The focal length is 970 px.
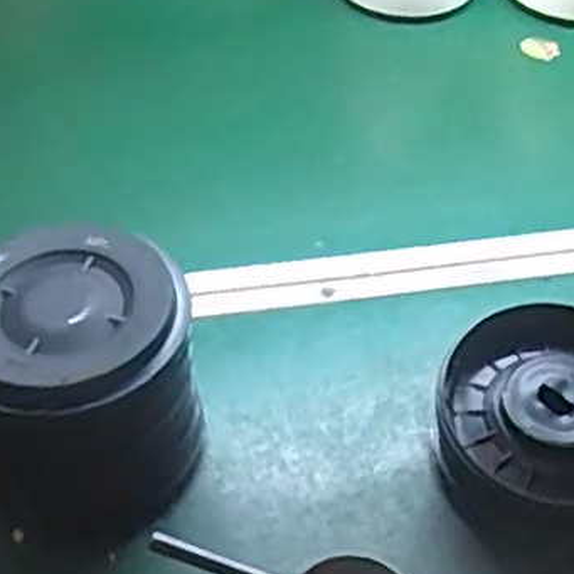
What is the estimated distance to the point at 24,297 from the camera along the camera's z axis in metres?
0.549

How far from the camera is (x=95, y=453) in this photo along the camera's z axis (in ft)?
1.884

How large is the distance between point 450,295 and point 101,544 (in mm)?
305

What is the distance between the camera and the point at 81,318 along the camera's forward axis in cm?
54.5

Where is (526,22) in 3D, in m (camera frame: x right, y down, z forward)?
(0.235, -0.259, 0.933)

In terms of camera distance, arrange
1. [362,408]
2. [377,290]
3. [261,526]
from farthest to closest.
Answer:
[377,290], [362,408], [261,526]

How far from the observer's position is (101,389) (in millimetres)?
511

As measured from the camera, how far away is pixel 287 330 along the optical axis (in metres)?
0.699

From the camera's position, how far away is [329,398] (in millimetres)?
662

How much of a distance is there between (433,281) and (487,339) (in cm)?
12.7

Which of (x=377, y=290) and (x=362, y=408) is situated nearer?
(x=362, y=408)

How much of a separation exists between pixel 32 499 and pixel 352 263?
0.285 meters

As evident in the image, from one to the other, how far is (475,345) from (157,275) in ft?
0.667

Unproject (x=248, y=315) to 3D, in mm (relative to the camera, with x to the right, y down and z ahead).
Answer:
(-28, 21, 707)

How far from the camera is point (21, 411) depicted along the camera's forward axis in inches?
20.05

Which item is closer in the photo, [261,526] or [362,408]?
[261,526]

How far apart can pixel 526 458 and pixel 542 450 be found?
0.011 m

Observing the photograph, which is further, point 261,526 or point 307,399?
point 307,399

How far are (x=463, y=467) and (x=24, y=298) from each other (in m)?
0.276

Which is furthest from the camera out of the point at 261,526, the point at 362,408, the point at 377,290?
the point at 377,290

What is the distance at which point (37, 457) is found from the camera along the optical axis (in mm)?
575

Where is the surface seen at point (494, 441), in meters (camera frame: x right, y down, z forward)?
(0.125, 0.093, 0.580)

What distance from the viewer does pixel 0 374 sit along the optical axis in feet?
1.688
